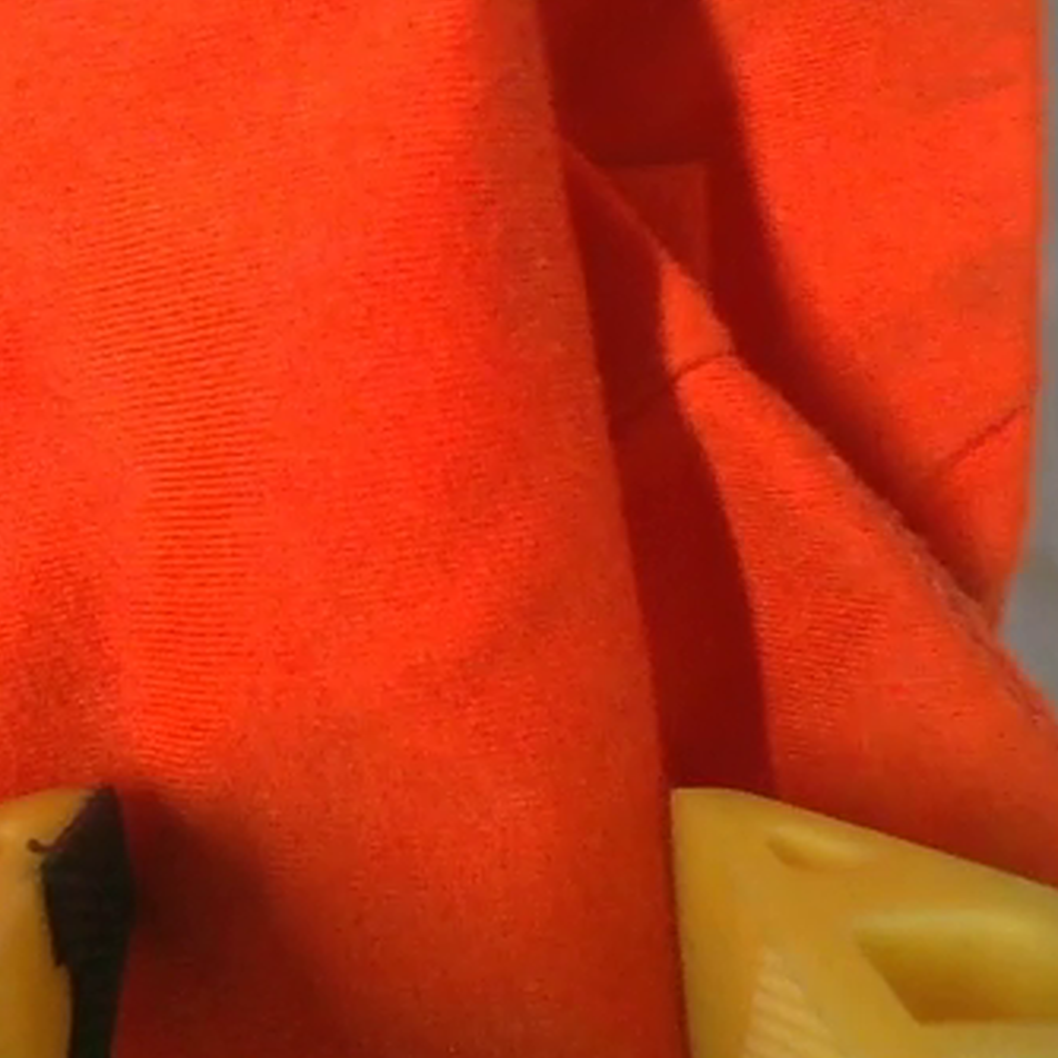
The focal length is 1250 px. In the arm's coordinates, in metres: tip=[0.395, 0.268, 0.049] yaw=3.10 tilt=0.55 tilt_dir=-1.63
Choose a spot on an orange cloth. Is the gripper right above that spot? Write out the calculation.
Orange cloth: at (7, 321)
Spot straight below the gripper: (391, 846)
Gap right in the image ≈ -0.032 m
Gap up in the image ≈ 0.042 m
Image right, in the arm's axes = (cos(yaw), sin(yaw)) = (cos(3.10), sin(3.10)) = (-0.999, 0.042)
Image up, in the arm's axes = (-sin(yaw), cos(yaw)) = (-0.042, -0.999)
Move = gap right * image right + gap up * image up = -0.032 * (-0.999, 0.042) + 0.042 * (-0.042, -0.999) = (0.030, -0.043) m
Target = tip + move = (0.395, 0.268) + (0.030, -0.043) = (0.425, 0.225) m
Length of the move = sqrt(0.030^2 + (-0.043)^2) = 0.052 m
Lined up (within 0.02 m)? 0.052 >= 0.02, so no
